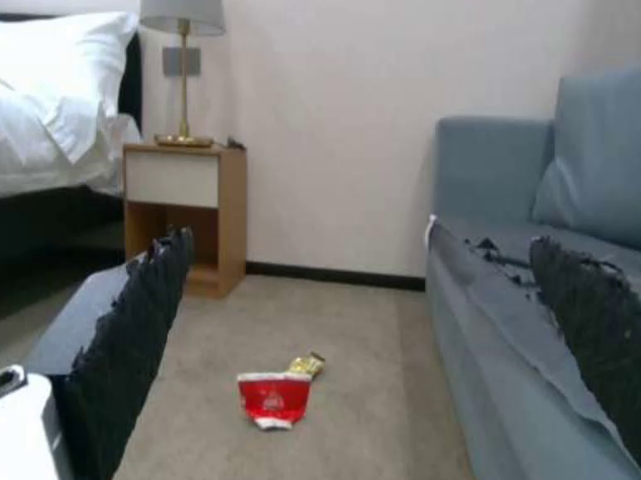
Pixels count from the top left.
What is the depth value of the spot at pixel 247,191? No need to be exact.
Close to 1.86 metres.
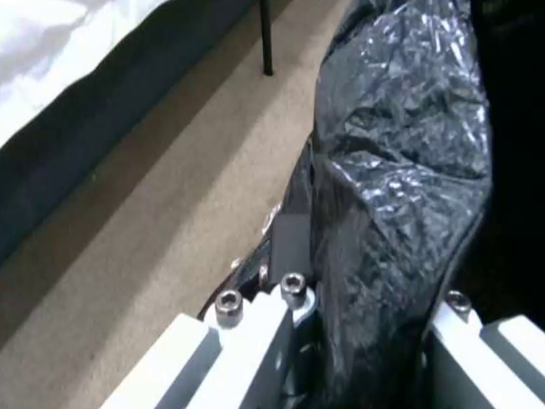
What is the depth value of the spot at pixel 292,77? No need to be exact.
Close to 0.90 metres.
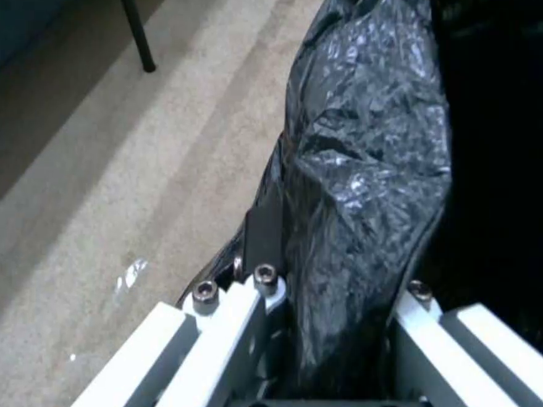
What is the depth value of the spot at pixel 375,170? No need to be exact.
Close to 0.09 metres.
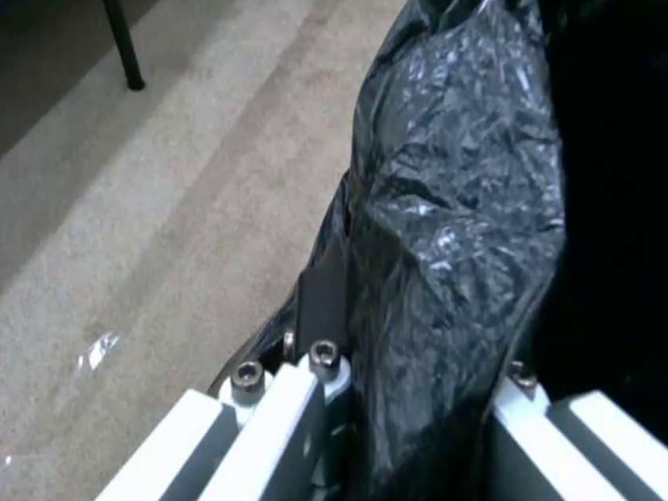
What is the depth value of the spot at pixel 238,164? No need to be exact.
Close to 0.60 metres.
